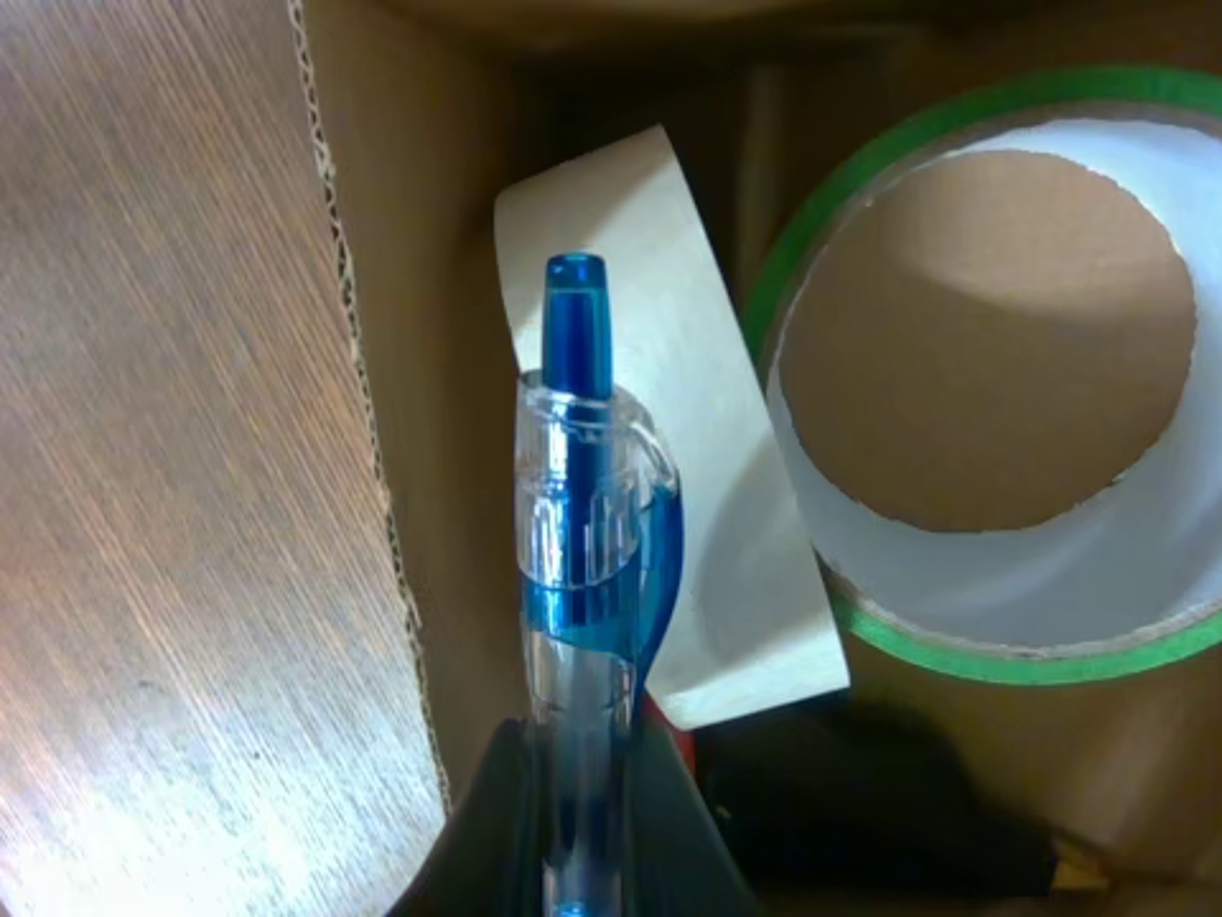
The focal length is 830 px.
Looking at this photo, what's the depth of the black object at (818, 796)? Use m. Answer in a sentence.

Its depth is about 0.196m.

